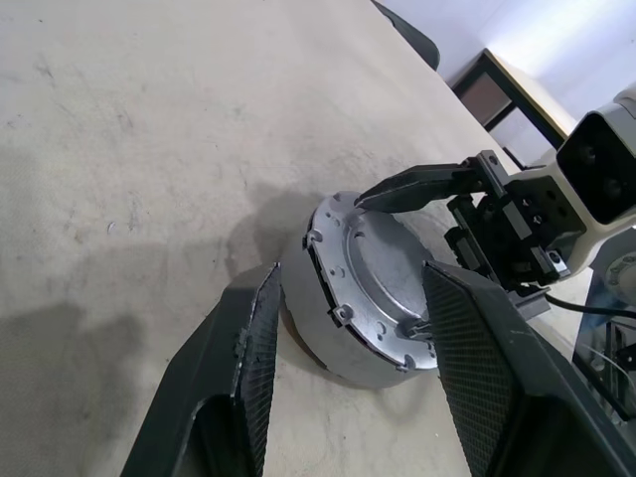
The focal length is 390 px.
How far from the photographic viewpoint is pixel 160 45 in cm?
23.1

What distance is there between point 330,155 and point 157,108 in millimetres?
119

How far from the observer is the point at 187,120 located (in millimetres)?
208

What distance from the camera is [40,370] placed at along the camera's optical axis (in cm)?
10.9

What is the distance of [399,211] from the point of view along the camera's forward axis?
205 mm

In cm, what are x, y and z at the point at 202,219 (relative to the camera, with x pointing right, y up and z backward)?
(-5.1, 1.0, -17.4)

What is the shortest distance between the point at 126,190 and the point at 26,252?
46 millimetres

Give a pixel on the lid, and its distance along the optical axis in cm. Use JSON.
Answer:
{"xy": [382, 272], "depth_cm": 16.4}

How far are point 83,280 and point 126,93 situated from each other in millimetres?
109

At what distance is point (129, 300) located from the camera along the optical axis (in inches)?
5.34

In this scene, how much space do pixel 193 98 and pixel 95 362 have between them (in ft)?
0.515

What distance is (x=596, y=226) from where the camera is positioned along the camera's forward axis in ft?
0.578

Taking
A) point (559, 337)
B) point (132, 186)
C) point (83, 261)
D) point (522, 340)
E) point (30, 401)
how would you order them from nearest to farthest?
point (522, 340) → point (30, 401) → point (83, 261) → point (132, 186) → point (559, 337)

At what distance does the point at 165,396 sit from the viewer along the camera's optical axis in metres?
0.062

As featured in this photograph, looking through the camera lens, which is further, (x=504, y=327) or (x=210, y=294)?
(x=210, y=294)

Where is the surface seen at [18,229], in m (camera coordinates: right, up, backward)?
(-0.099, 0.004, -0.128)

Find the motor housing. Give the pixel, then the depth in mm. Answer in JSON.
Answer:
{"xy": [320, 343], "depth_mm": 158}

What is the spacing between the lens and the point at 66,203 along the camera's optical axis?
0.143 m

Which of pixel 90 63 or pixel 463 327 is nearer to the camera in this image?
pixel 463 327
